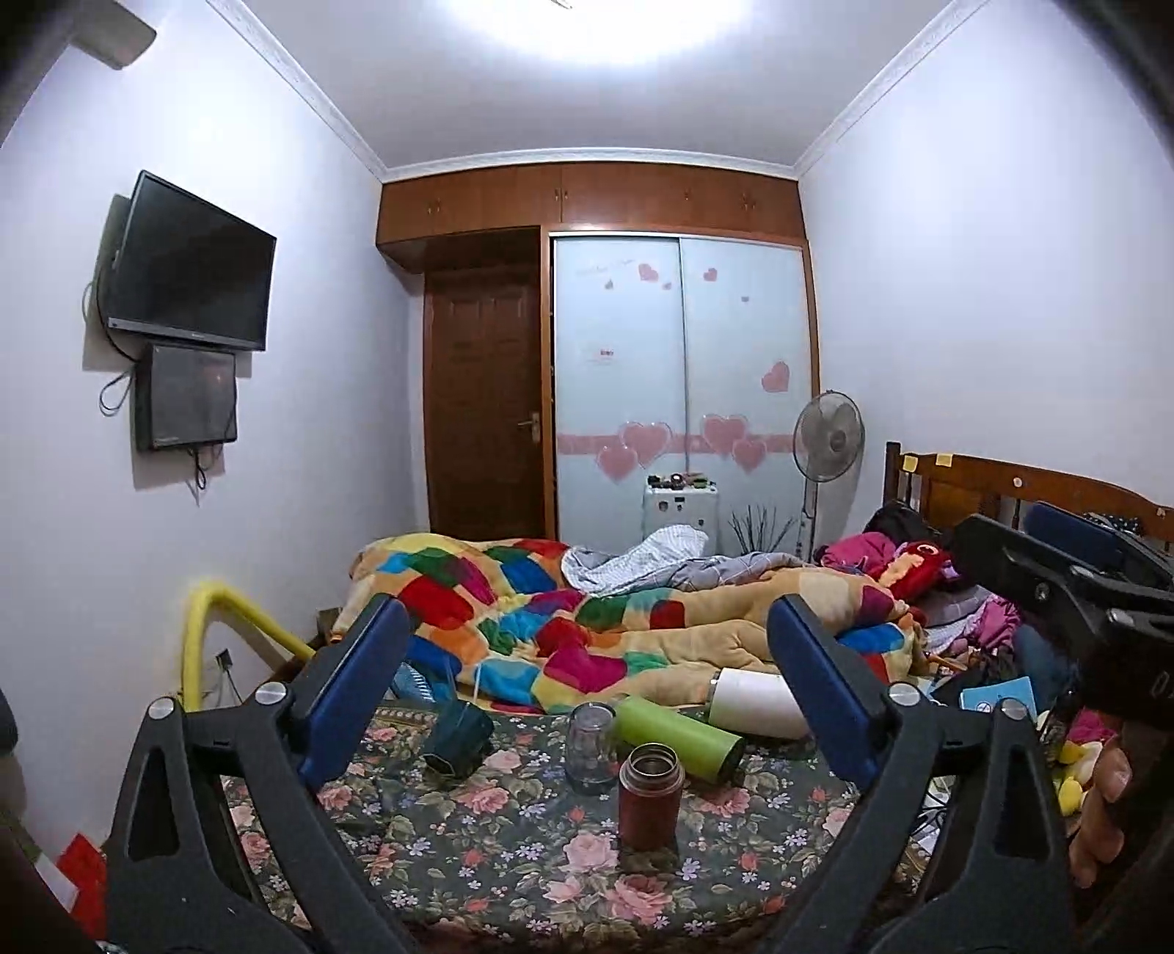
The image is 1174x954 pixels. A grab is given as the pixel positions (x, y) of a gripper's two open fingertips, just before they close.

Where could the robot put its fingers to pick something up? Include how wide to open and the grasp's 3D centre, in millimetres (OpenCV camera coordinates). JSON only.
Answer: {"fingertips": [[608, 782], [695, 784]], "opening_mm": 80, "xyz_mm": [58, 282, 336]}

